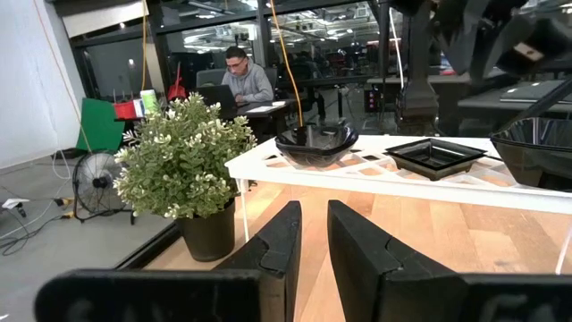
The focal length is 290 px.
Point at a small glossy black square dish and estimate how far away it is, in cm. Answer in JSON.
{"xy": [435, 157], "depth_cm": 26.3}
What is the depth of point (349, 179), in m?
0.26
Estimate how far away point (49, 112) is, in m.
4.02
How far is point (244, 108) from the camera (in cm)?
260.2
